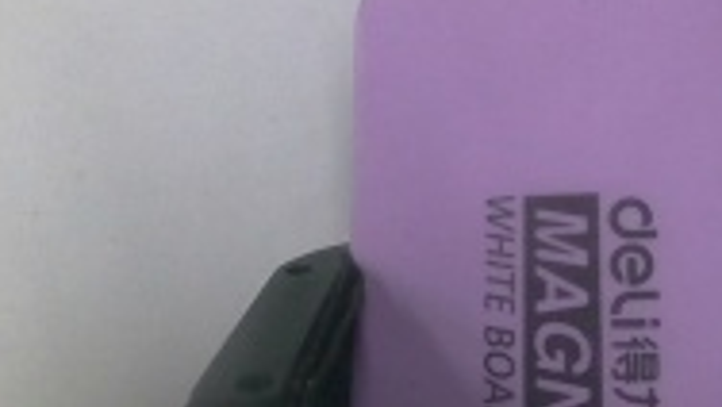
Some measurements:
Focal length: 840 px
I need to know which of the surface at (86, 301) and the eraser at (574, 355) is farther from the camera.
surface at (86, 301)
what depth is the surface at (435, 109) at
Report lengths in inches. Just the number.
3.4
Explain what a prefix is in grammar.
A prefix is a group of letters added to the start of a word to change its meaning.
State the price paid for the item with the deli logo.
Can't tell from the photo
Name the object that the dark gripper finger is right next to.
The purple whiteboard eraser
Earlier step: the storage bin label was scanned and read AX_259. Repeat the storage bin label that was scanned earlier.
AX_259
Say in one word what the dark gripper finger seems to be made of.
Plastic
